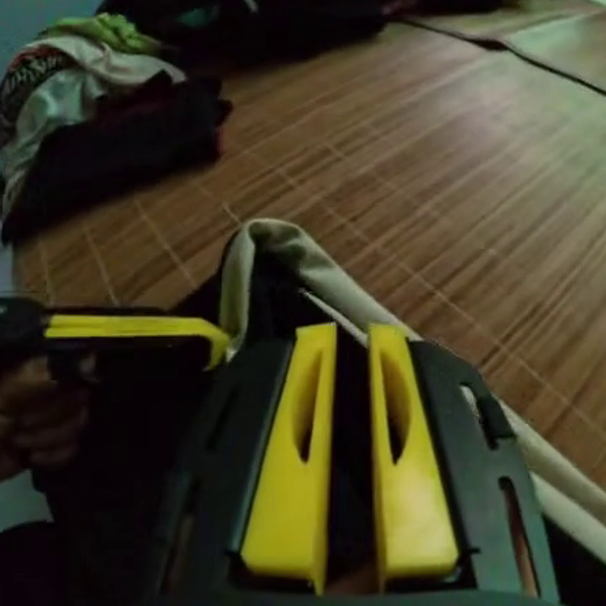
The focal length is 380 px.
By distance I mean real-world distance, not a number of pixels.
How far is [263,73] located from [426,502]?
62.3 cm

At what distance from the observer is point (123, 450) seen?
226 mm

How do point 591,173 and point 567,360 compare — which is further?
point 591,173

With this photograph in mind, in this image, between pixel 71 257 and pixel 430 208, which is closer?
pixel 430 208

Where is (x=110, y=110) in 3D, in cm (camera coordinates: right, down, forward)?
(-32.3, -31.9, 55.4)

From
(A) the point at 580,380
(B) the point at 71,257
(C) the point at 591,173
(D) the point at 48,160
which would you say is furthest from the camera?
(D) the point at 48,160

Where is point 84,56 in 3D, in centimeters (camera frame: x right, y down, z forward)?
(-40.2, -44.3, 55.5)

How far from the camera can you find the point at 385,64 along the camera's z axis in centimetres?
47.1

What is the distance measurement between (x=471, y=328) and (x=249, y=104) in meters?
0.419

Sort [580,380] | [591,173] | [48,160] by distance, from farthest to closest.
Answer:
[48,160] → [591,173] → [580,380]

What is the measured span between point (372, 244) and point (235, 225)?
126 mm

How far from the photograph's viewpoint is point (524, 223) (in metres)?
0.270

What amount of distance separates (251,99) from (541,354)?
1.564 ft

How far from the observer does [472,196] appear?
29.7 cm

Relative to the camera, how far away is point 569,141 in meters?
0.315

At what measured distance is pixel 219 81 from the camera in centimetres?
55.2

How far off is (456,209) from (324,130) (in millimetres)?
185

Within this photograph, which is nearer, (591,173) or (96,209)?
(591,173)

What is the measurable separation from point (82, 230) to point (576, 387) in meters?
0.496

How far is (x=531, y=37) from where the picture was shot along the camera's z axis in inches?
18.27

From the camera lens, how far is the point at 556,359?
204 mm

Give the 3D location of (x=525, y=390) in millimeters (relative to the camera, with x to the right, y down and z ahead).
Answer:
(134, 51, 199)

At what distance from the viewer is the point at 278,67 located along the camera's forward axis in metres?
0.537
